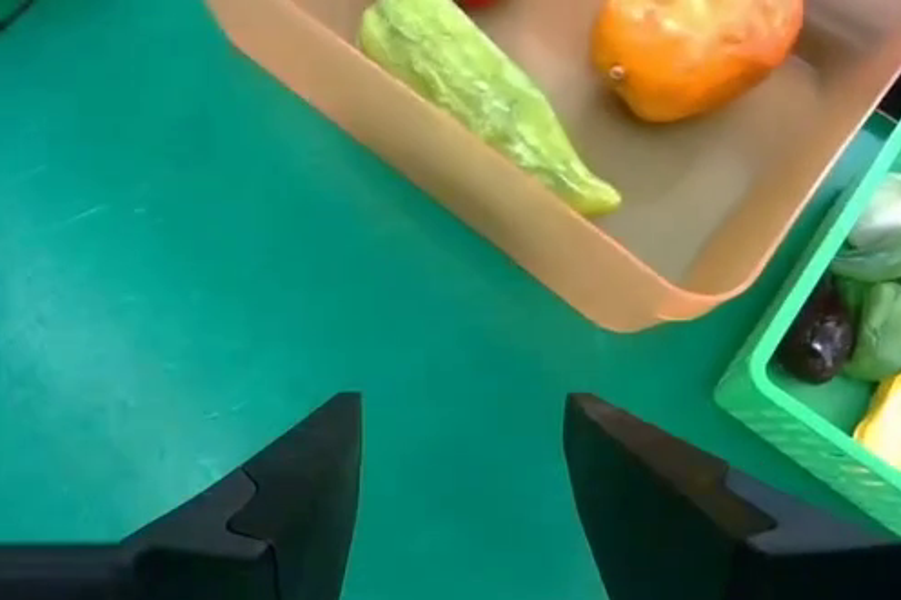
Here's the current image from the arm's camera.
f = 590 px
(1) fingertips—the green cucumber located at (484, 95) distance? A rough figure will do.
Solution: 14 centimetres
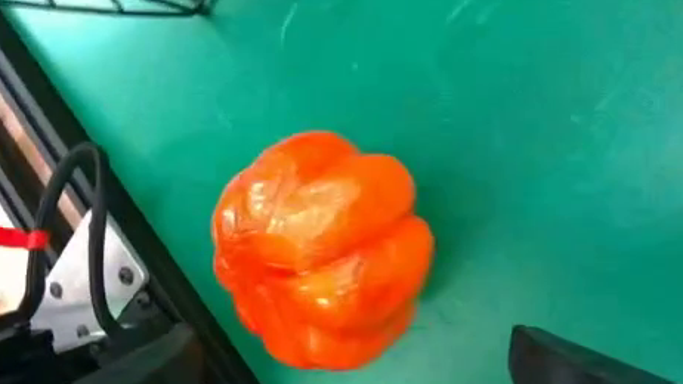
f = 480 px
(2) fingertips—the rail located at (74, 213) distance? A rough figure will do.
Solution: 21 centimetres
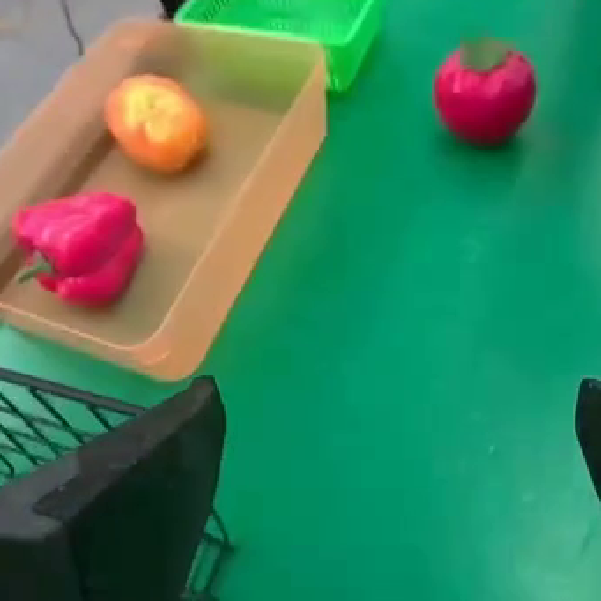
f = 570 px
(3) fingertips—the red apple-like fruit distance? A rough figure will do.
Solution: 32 centimetres
